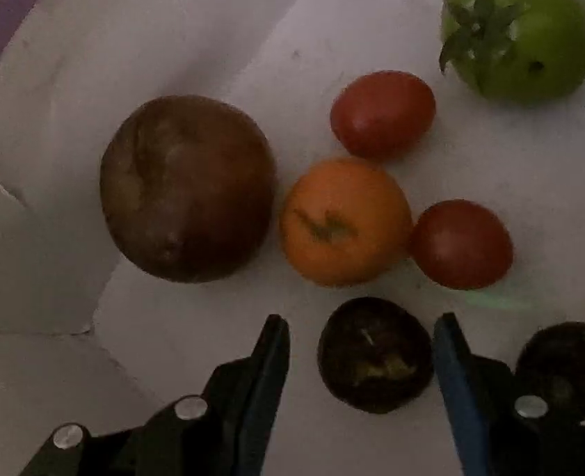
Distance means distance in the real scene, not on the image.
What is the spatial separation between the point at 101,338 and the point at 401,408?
137 mm

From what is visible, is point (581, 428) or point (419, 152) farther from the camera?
point (419, 152)

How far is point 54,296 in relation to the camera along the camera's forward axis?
16.0cm

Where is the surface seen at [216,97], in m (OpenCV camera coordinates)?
(-0.037, -0.064, 0.190)

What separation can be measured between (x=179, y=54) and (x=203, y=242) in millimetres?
83

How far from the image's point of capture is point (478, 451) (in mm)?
68

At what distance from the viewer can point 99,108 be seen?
0.14 meters

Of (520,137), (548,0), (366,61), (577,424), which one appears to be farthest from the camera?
(366,61)

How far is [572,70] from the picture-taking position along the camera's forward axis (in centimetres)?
13.2

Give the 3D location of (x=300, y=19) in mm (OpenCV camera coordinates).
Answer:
(1, -107, 192)

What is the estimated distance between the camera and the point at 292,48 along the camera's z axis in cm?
19.0

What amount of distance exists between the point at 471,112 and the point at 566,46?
0.05m

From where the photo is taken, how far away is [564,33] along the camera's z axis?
0.12m

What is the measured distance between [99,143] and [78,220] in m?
0.03

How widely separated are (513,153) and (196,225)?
0.424ft

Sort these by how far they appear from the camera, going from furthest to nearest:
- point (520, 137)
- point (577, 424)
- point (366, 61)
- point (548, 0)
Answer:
1. point (366, 61)
2. point (520, 137)
3. point (548, 0)
4. point (577, 424)

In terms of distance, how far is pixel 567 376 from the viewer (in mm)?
121

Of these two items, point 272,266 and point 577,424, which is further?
point 272,266

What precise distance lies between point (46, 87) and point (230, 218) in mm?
77

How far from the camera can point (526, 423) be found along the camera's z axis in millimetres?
64

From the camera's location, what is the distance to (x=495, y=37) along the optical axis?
0.13m

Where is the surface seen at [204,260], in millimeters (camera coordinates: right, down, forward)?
(-29, 7, 138)

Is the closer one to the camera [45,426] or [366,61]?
[45,426]
